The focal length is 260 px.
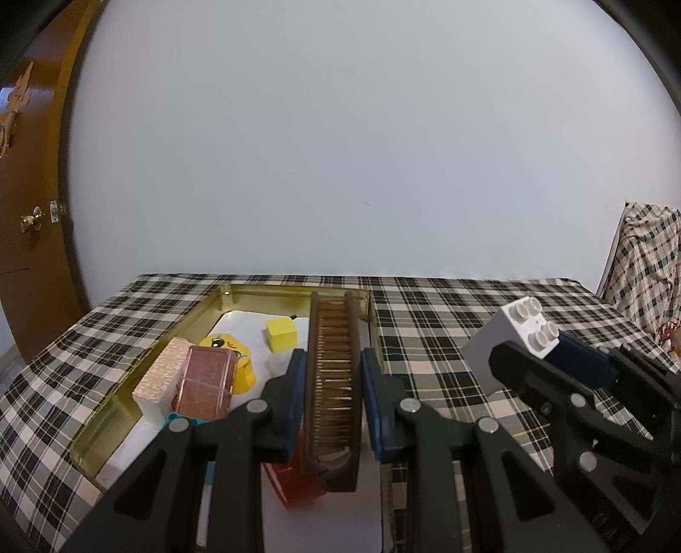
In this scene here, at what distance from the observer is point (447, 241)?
0.46 meters

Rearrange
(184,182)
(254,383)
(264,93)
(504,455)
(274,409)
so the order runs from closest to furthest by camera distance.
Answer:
(504,455)
(274,409)
(254,383)
(264,93)
(184,182)

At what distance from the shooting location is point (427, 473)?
50mm

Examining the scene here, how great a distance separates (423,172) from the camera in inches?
16.13

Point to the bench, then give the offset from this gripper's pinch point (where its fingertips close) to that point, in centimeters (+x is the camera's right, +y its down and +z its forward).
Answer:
(426, 323), offset (12.5, 0.9, 20.1)

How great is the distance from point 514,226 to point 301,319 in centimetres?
46.9

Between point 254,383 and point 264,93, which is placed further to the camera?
point 264,93

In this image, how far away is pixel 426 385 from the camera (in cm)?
22.5

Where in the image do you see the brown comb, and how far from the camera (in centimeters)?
[334, 383], 10.6 centimeters

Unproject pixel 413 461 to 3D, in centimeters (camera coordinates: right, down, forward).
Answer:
(2.2, 4.6, 5.7)

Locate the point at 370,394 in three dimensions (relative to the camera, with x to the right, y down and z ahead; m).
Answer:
(0.013, 0.037, 0.086)

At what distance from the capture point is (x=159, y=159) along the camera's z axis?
0.40 metres

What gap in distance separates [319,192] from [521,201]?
420 mm

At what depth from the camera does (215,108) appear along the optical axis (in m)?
0.36

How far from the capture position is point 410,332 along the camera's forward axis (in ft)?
1.02

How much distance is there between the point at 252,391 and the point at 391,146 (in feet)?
1.39

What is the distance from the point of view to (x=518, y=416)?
0.565ft

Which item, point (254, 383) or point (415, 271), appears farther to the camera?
point (415, 271)

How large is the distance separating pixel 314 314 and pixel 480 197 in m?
0.46

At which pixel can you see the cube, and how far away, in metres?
(280, 335), 0.254 metres

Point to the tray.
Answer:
[106,408]
